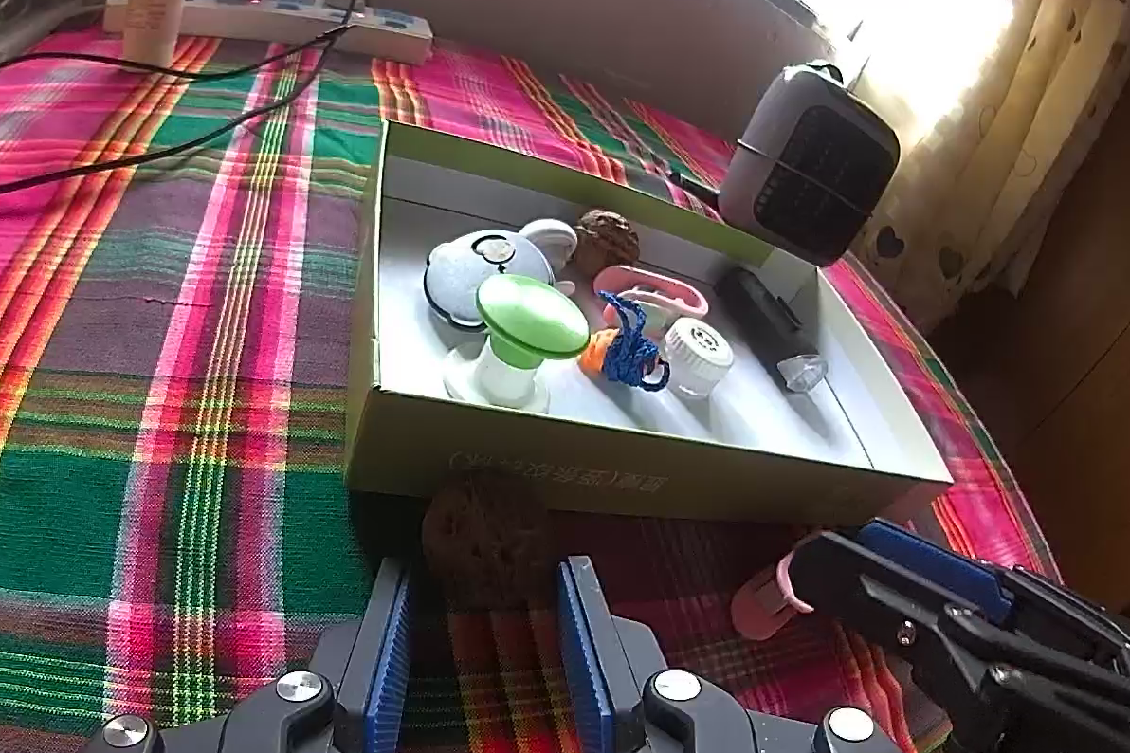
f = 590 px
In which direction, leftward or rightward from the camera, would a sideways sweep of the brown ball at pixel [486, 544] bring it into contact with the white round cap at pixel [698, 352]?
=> rightward
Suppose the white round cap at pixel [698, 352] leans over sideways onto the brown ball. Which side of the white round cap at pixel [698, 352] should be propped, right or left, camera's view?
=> left
